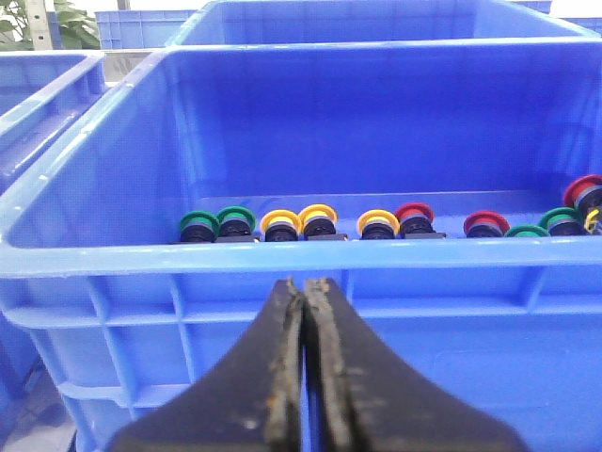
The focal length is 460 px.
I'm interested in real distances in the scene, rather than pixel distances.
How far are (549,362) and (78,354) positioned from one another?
7.88 inches

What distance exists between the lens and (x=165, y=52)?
1.359ft

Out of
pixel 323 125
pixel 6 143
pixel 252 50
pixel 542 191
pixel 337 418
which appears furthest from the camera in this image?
pixel 542 191

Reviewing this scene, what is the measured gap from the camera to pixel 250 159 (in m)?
0.475

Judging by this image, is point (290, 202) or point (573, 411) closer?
point (573, 411)

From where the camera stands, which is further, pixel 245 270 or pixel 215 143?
pixel 215 143

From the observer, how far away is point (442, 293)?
179 millimetres

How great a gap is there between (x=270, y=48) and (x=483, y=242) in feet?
1.023

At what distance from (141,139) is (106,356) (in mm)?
190

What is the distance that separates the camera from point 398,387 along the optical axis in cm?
6.7

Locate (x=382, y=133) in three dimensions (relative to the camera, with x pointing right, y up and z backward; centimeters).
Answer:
(8.1, 7.2, -46.5)

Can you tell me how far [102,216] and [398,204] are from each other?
1.007 ft

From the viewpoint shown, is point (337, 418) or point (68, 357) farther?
point (68, 357)

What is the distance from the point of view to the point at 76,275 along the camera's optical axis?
15.9 cm

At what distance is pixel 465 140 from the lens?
18.60 inches

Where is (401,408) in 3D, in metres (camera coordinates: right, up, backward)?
(0.013, -0.027, -0.061)

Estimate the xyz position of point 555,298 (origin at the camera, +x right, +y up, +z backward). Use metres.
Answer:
(0.097, -0.036, -0.178)

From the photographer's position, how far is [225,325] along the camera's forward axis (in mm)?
182

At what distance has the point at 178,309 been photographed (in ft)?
0.565

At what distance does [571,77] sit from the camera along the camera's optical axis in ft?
1.444

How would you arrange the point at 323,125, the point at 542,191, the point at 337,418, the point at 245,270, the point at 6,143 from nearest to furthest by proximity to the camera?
the point at 337,418 < the point at 245,270 < the point at 6,143 < the point at 323,125 < the point at 542,191

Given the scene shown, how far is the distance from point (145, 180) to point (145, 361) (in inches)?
7.09
